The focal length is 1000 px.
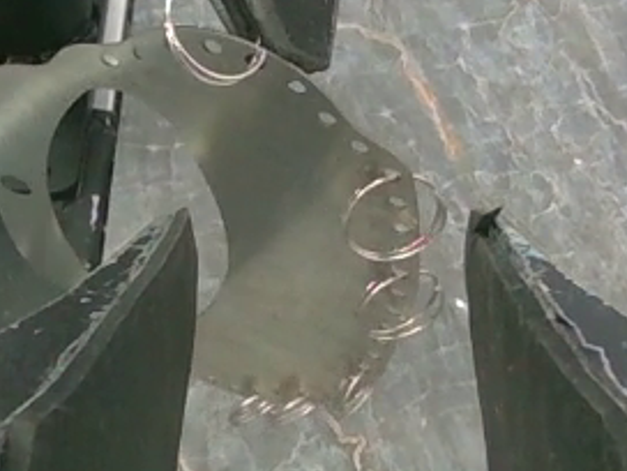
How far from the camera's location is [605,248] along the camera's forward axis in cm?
47.8

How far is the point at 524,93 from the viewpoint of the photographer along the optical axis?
20.45 inches

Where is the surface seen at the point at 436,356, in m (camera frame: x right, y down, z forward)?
(0.054, 0.051, 0.440)

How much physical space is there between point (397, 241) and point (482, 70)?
0.344 meters

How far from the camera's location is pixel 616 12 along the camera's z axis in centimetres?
55.8

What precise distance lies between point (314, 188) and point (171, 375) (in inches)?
3.09

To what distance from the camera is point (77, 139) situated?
18.36 inches

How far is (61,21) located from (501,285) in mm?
388

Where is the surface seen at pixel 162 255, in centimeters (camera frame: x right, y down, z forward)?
(-1.9, 0.2, 12.6)

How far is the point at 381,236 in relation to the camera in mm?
201

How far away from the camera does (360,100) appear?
505mm

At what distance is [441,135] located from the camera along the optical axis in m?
0.501

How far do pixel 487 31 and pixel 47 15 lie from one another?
0.235 m

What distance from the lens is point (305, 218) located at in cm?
20.2

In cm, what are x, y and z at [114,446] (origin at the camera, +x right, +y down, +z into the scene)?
(-1.8, 1.9, 9.5)

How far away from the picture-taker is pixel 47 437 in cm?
7.5

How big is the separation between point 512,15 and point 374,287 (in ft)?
1.248
